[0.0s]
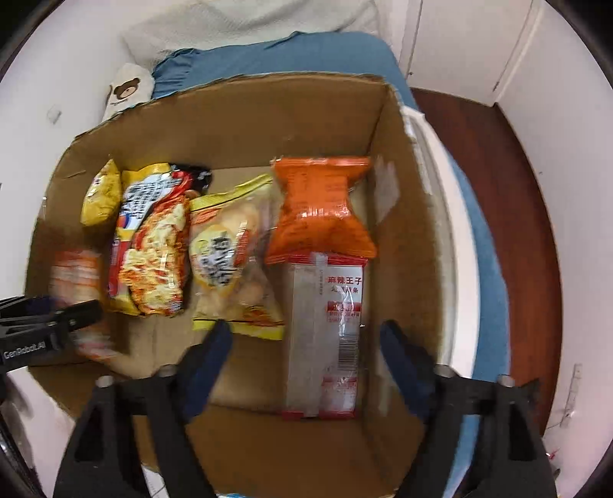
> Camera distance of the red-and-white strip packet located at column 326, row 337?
About 171 mm
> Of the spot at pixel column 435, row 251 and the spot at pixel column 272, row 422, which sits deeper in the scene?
The spot at pixel column 272, row 422
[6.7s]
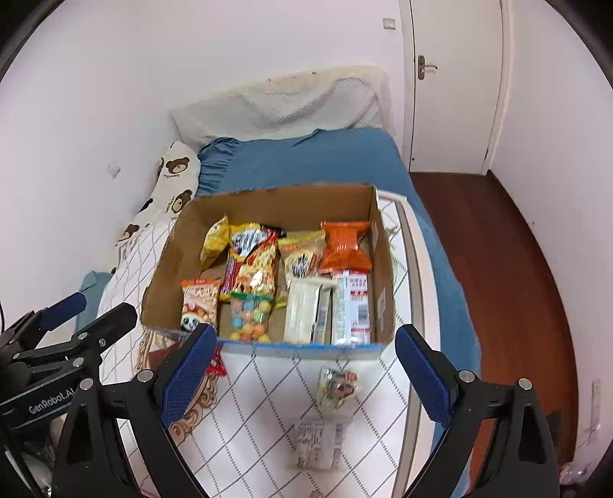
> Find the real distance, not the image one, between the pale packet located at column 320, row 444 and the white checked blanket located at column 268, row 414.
About 87 mm
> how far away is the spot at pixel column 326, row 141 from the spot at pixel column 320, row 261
About 1244 mm
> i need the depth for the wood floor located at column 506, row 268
About 1135 mm
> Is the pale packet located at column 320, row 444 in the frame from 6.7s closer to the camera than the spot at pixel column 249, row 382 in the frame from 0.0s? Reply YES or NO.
NO
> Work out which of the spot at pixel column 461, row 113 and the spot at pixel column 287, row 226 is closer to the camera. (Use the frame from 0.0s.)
The spot at pixel column 287, row 226
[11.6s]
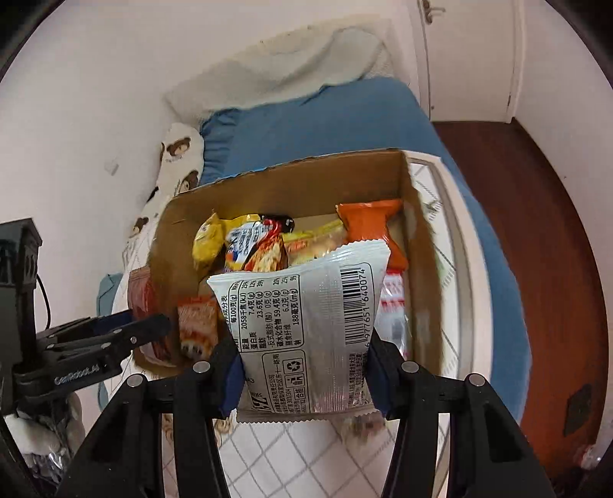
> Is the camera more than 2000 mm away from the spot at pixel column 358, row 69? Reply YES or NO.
NO
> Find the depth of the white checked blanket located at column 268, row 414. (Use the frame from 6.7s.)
About 284 mm
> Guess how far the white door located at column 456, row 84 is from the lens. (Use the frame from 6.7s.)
About 1096 mm
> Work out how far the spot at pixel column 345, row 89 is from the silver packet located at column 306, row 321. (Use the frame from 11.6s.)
About 1461 mm
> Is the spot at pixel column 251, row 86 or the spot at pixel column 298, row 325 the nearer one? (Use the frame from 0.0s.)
The spot at pixel column 251, row 86
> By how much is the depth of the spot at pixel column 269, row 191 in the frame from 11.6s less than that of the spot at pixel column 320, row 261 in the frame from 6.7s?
77 mm
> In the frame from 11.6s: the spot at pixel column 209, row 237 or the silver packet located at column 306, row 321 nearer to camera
The silver packet located at column 306, row 321
